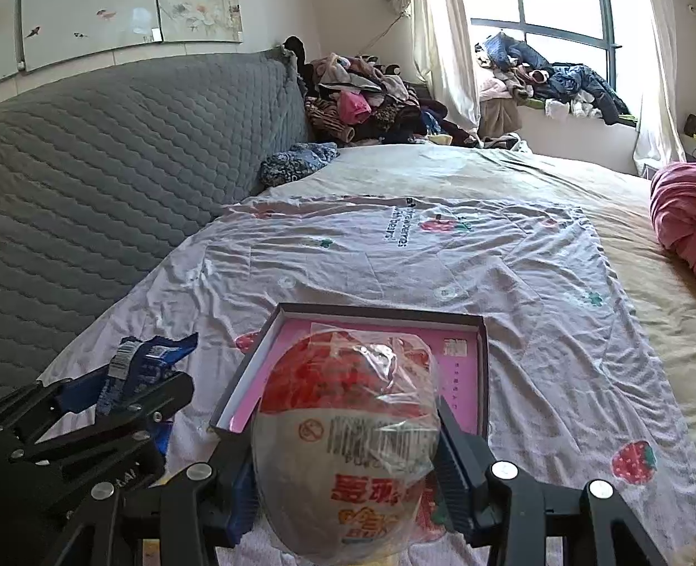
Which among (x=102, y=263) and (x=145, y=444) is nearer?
(x=145, y=444)

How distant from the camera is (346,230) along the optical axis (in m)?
0.749

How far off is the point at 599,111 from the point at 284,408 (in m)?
2.966

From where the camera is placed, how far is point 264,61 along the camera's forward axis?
1.376 meters

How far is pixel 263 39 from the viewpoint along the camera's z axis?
156.2 cm

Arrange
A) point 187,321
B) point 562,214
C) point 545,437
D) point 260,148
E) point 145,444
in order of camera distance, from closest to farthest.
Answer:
1. point 145,444
2. point 545,437
3. point 187,321
4. point 562,214
5. point 260,148

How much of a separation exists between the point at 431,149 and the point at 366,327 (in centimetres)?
120.8

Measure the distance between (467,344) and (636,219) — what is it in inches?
31.24

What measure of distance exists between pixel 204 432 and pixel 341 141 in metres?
1.583

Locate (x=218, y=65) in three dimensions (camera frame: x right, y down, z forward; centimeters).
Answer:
(-50.7, -87.4, 108.7)

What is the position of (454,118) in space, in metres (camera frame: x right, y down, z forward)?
(0.704, -1.122, 2.039)

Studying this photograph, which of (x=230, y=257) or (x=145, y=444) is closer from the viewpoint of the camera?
(x=145, y=444)

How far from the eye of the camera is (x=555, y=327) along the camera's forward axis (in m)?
0.429

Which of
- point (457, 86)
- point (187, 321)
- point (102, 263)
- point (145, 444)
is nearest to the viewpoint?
point (145, 444)

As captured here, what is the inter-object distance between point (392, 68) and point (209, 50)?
132.0 centimetres

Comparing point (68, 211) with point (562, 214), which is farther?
point (562, 214)

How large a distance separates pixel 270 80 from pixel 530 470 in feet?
5.411

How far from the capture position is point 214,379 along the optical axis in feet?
1.464

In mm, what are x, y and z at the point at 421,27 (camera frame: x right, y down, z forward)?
(499, -1830, 1890)

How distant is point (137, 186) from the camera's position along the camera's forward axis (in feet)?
2.496

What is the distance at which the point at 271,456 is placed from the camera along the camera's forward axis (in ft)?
0.243

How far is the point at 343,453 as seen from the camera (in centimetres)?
6.9

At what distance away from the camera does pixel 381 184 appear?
1.044 m
